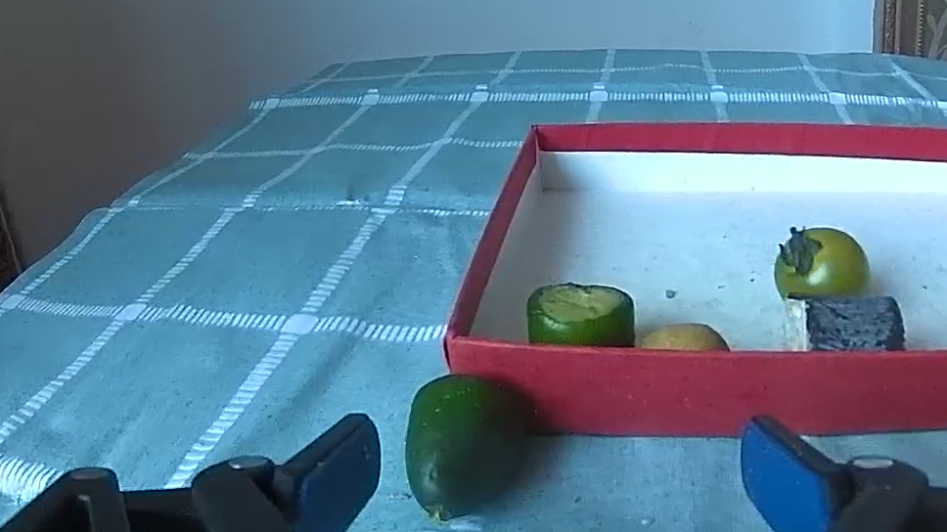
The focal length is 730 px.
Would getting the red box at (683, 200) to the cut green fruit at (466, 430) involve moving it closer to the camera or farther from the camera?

Closer

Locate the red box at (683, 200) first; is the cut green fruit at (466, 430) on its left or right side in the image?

Left

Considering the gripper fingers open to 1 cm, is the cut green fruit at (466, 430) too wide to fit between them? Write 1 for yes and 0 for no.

1

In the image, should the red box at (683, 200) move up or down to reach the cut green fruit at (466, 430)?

Down

